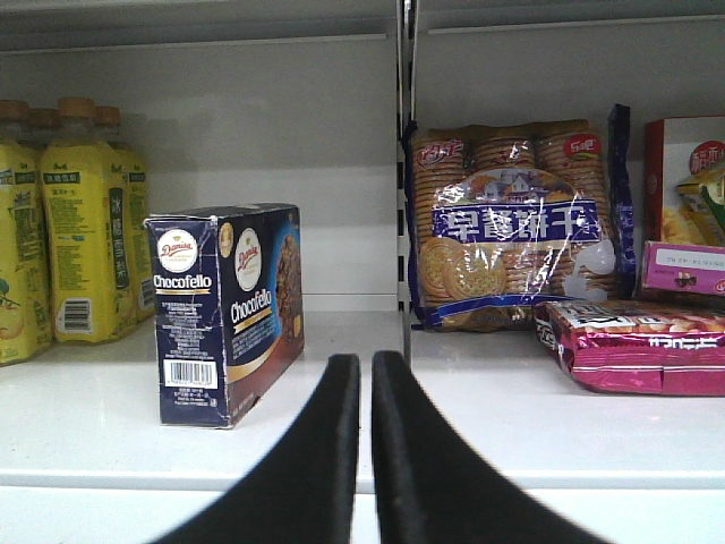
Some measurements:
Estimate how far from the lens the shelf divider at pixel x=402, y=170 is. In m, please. about 0.580 meters
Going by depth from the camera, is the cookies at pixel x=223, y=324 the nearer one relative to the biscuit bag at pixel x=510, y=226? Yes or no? yes
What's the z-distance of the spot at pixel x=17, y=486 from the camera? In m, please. about 0.274 meters
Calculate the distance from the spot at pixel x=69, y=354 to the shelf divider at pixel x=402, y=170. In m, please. about 0.350 meters
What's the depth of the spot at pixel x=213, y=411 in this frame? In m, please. about 0.318 meters
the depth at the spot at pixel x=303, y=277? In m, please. about 0.607 meters
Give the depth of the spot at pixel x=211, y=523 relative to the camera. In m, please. about 0.062 meters
